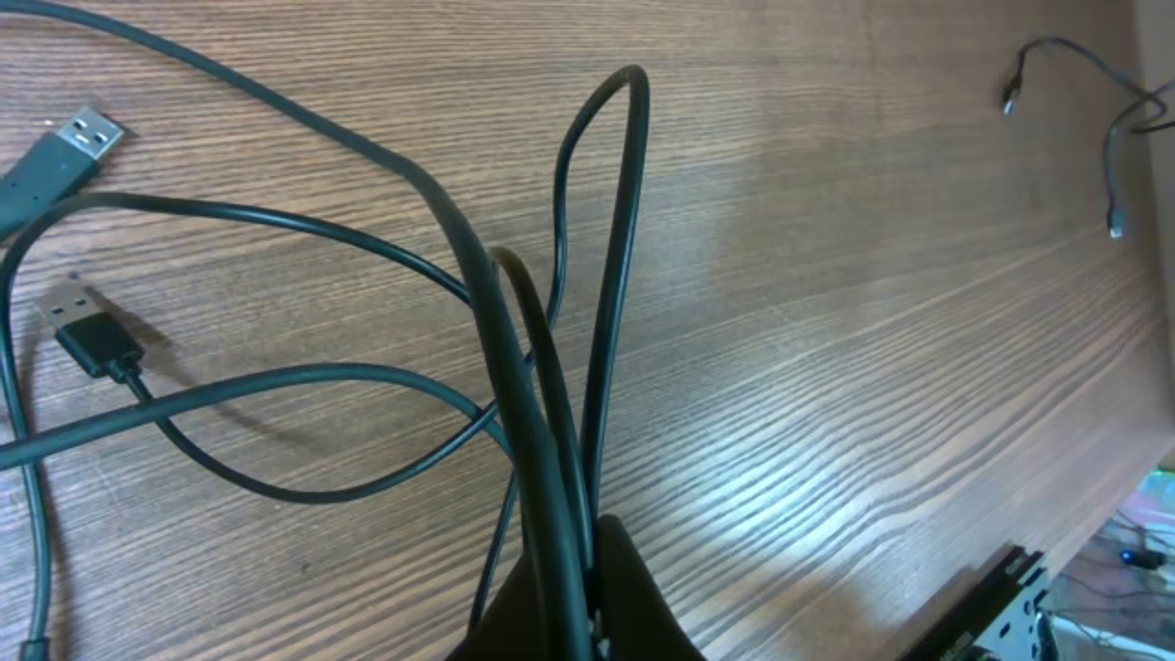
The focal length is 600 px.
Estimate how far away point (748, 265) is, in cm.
33.3
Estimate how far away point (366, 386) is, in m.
0.228
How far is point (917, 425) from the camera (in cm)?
41.4
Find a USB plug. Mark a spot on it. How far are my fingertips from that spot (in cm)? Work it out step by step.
Where the fingertips would meet: at (582, 543), depth: about 9.5 cm
USB plug: at (96, 338), depth: about 17.9 cm
Ahead = object depth - fingertip depth = 17.9 - 9.5 = 8.4 cm
Right of the fingertips: about -14.9 cm
Down from the fingertips: about -3.2 cm
Total distance = sqrt(ahead^2 + right^2 + down^2) = sqrt(8.4^2 + (-14.9)^2 + (-3.2)^2) = 17.4 cm
